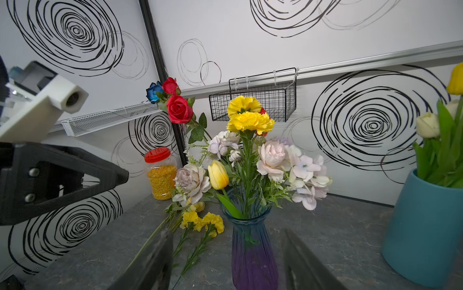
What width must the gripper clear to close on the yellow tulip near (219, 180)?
Approximately 3.0 cm.

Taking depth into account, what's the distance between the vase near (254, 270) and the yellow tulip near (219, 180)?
That's roughly 20.0 cm.

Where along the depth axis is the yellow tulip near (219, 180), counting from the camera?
Maybe 26.9 cm.

